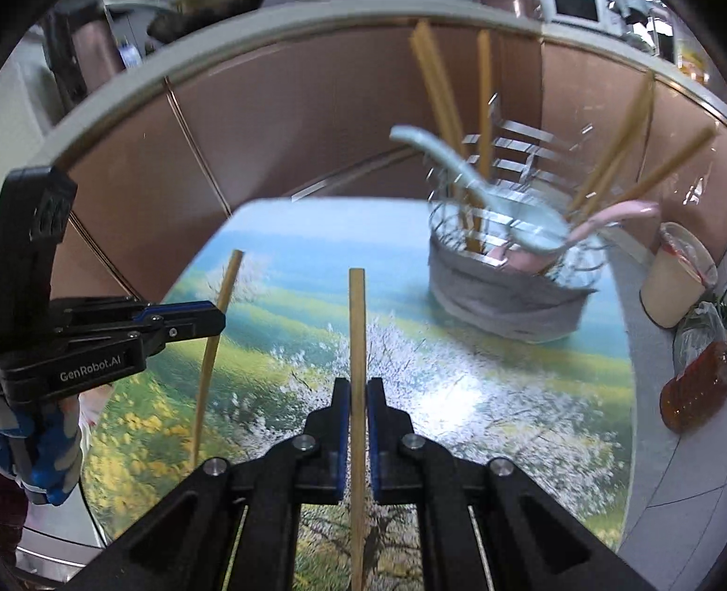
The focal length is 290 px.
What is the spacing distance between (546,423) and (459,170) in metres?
0.20

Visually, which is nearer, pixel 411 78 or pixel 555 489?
pixel 555 489

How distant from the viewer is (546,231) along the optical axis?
15.2 cm

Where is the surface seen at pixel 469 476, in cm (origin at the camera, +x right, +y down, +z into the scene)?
(3.0, 4.9, 6.4)

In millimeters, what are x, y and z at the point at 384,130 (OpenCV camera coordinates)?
(47, -361, 555)

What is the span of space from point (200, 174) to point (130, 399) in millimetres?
370

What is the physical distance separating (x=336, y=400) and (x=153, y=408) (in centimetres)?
28.2

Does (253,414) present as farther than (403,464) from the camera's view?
Yes

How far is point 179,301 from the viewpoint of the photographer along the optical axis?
34.7 cm

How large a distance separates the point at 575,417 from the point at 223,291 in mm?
279

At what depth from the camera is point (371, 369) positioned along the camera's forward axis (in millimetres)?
237

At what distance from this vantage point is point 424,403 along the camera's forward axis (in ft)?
0.69

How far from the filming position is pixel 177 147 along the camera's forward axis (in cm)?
35.3

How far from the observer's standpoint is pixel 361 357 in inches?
4.61

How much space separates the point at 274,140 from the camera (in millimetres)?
449

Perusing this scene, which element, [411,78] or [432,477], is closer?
[432,477]

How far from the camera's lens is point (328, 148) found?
1.698ft

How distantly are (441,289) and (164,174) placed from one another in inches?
18.15

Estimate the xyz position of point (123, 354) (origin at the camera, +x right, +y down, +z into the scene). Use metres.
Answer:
(-0.105, 0.025, 0.092)

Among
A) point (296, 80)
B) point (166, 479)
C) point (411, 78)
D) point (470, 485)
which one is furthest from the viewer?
point (411, 78)

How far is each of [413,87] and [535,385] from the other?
0.63m

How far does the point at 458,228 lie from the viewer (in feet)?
0.68

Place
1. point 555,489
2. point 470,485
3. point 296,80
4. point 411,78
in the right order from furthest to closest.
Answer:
point 411,78, point 296,80, point 555,489, point 470,485
